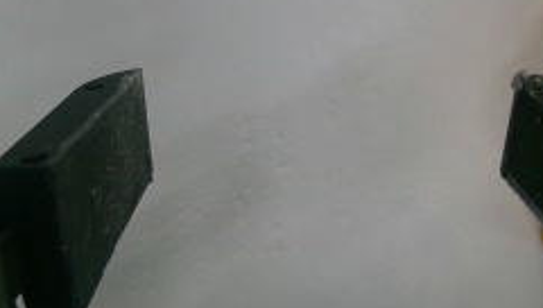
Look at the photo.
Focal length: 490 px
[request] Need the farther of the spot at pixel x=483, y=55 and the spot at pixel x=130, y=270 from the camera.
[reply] The spot at pixel x=483, y=55
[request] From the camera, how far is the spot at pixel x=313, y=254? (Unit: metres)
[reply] 0.141 meters
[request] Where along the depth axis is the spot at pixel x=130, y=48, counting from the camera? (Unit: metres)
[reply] 0.153 meters
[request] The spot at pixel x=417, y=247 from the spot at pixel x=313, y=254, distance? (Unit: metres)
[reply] 0.032 meters
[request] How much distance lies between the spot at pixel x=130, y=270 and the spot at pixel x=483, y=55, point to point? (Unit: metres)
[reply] 0.136 meters
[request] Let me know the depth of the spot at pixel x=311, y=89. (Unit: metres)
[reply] 0.157 meters
